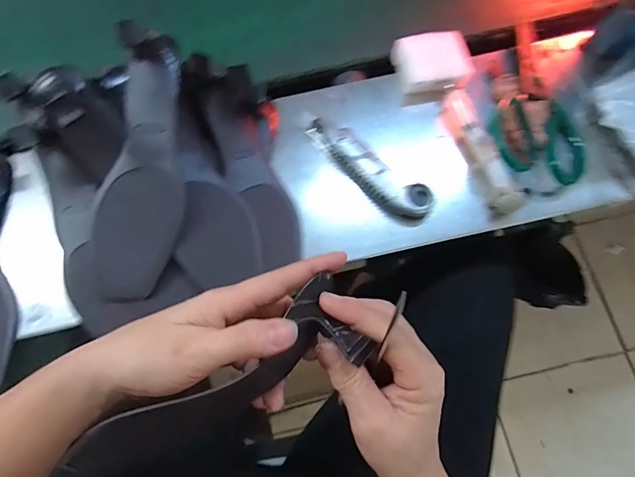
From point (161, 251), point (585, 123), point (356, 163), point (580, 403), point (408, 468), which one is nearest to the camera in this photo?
point (408, 468)

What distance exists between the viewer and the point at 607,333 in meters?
1.09

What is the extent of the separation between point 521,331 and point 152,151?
114.5cm

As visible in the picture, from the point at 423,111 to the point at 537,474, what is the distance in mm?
1120

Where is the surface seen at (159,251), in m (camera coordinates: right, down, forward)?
(-0.136, 0.011, 0.337)

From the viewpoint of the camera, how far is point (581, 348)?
1.10m

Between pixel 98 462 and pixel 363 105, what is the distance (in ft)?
1.55

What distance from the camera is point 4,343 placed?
1.179 feet

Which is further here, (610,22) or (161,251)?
(610,22)

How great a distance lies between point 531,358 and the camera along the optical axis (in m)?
1.12

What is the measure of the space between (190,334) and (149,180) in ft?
0.58

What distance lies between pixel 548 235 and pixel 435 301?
1.542 feet

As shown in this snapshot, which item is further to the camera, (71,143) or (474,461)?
(474,461)

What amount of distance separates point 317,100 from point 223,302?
0.889 feet

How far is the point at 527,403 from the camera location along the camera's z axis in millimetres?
1108

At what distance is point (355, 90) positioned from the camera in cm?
42.7

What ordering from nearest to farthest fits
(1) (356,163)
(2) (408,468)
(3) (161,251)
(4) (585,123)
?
(2) (408,468), (3) (161,251), (1) (356,163), (4) (585,123)

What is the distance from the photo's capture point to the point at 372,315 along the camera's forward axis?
24.2cm

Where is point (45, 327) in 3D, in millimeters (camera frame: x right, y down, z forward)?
(-253, 82, 363)

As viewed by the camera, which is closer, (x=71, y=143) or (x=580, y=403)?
(x=71, y=143)

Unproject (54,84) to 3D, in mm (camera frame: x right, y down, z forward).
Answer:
(-211, -124, 313)

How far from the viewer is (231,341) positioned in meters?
0.22

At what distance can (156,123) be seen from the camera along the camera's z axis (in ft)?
1.13
